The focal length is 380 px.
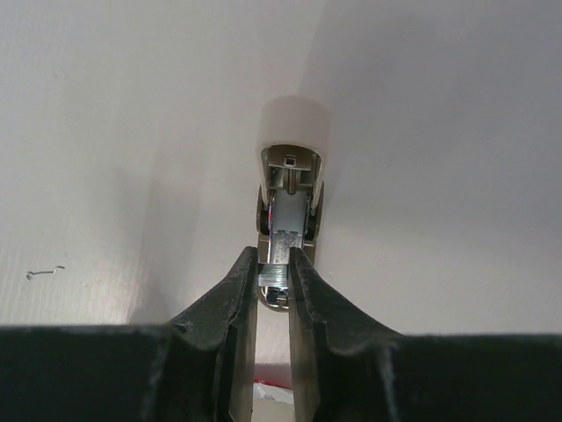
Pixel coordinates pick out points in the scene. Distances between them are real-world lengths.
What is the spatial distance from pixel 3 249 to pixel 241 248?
0.127 m

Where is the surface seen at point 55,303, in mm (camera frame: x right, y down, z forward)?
(-121, 50, 201)

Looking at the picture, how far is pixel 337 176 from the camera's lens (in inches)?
7.03

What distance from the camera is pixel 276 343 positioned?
0.196 metres

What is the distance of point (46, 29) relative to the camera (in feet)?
0.572

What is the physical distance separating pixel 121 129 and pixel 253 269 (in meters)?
0.110

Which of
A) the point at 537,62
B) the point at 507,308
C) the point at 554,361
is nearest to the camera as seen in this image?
the point at 554,361

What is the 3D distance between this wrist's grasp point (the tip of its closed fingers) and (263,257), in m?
0.019

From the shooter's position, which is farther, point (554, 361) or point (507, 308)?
point (507, 308)

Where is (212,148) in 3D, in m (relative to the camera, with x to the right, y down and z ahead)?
(-0.033, -0.030, 0.180)

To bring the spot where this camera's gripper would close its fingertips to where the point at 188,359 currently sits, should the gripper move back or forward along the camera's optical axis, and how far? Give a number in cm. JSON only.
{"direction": "back", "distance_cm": 10.8}

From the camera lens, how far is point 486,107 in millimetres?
169

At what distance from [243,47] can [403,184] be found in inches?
3.80

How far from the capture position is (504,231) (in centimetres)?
17.8

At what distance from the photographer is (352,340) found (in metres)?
0.066

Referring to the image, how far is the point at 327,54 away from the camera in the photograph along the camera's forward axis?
6.65 inches

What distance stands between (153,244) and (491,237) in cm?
16.5

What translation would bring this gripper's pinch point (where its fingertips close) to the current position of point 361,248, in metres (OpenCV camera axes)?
(0.042, 0.001, 0.035)

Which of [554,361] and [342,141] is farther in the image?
[342,141]

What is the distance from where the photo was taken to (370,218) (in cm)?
18.1

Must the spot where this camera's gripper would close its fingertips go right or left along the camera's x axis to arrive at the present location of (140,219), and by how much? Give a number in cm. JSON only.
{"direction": "left", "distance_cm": 6.8}

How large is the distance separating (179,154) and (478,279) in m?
0.157

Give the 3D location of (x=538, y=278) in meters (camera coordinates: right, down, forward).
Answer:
(0.124, 0.032, 0.181)

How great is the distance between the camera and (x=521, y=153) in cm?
17.1

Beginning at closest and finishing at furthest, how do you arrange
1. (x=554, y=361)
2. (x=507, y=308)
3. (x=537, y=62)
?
1. (x=554, y=361)
2. (x=537, y=62)
3. (x=507, y=308)

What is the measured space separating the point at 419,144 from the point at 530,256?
0.251ft

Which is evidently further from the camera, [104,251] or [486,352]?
[104,251]
